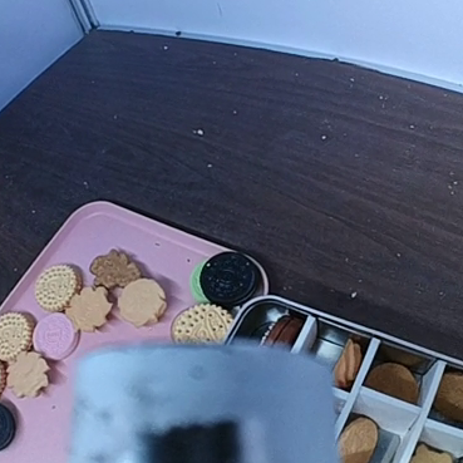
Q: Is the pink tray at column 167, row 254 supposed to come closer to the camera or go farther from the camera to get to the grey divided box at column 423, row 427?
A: closer
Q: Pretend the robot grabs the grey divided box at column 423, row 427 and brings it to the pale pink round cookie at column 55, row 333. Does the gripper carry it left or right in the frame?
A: left
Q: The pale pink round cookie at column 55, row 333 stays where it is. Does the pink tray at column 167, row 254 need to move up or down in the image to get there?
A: down
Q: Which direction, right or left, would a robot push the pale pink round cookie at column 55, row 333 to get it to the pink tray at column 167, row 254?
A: right
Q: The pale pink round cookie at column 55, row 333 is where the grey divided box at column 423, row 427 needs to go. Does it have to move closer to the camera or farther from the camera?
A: farther
